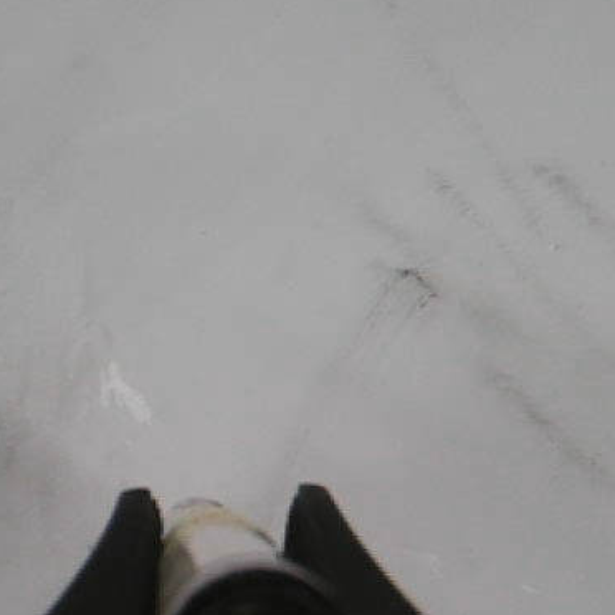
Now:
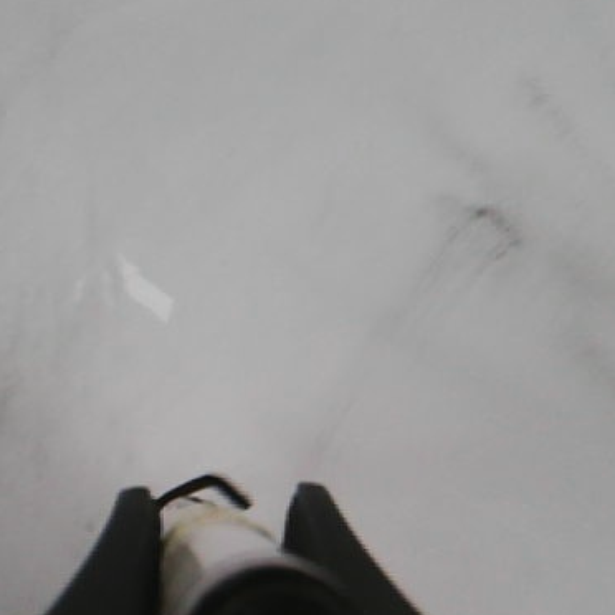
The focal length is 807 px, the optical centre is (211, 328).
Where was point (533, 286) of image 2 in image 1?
[447, 328]
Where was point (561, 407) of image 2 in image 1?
[474, 421]
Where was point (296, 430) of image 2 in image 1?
[265, 454]
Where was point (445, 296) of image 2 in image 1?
[380, 339]
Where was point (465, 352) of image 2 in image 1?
[398, 382]
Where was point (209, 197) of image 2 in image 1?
[187, 269]
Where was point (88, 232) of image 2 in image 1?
[86, 301]
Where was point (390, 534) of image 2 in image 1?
hidden
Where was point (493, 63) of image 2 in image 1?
[408, 160]
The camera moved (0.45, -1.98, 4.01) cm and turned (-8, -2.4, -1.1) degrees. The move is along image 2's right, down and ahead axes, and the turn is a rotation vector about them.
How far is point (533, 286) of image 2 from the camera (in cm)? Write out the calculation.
Match in image 1: (447, 328)
Lens distortion: small
Corrected for the turn = (447, 328) rotated by (8, 2.4, 1.1) degrees = (488, 219)
Shift in y = 219 - 286 = -67 px
Pixels from centre = 219 - 328 = -109 px
Depth = (focal length · move down - pixels from centre · move ahead) / shift = (807 · (-1.98) - (-109) · 4.01) / (-67) = (-1597.86 - (-437.09)) / (-67) = -1160.77 / (-67) = 17.3 cm
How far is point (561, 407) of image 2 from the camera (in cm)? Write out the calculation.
Match in image 1: (474, 421)
Lens distortion: small
Corrected for the turn = (474, 421) rotated by (8, 2.4, 1.1) degrees = (509, 314)
Shift in y = 314 - 407 = -93 px
Pixels from centre = 314 - 328 = -14 px
Depth = (focal length · move down - pixels from centre · move ahead) / shift = (807 · (-1.98) - (-14) · 4.01) / (-93) = (-1597.86 - (-56.14)) / (-93) = -1541.72 / (-93) = 16.6 cm
